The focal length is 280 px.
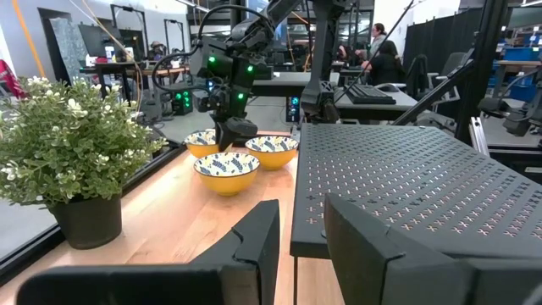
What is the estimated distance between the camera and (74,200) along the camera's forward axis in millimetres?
333

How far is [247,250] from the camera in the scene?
0.203 ft

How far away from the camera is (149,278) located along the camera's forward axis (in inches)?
1.33

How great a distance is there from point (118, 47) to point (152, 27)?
769mm

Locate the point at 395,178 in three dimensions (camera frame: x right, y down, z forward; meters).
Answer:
(0.120, 0.023, 0.268)

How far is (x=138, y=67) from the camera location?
10.569ft

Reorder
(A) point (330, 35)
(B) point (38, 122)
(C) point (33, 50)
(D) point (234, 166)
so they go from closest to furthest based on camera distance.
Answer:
1. (B) point (38, 122)
2. (D) point (234, 166)
3. (A) point (330, 35)
4. (C) point (33, 50)

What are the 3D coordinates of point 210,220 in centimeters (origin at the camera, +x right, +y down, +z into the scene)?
(-9.9, 10.3, 43.2)

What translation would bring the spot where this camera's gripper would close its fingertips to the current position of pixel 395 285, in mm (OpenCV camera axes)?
(14, 6, -56)

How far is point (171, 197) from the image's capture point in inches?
19.55

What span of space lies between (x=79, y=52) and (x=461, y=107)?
384.7 centimetres

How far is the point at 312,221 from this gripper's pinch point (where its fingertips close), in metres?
0.094

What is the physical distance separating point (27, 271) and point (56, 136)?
0.595 ft

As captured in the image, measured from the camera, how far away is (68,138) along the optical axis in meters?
0.286

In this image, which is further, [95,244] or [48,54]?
[48,54]

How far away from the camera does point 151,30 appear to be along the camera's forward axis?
3.804m

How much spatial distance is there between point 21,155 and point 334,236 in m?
0.346

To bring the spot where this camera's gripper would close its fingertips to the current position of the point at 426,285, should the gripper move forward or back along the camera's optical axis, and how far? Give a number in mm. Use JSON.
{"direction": "back", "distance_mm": 66}

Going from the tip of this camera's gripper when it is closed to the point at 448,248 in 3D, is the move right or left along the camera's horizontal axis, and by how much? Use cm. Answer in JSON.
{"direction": "right", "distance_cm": 10.0}

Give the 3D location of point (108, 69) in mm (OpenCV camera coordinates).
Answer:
(-1918, -1005, 3168)

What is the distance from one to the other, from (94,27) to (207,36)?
3.628 m

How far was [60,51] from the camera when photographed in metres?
3.042

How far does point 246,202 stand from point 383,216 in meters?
0.313

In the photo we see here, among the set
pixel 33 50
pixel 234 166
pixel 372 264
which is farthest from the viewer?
pixel 33 50

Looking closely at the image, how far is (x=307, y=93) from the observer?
0.708 meters

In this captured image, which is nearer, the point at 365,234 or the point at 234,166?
the point at 365,234
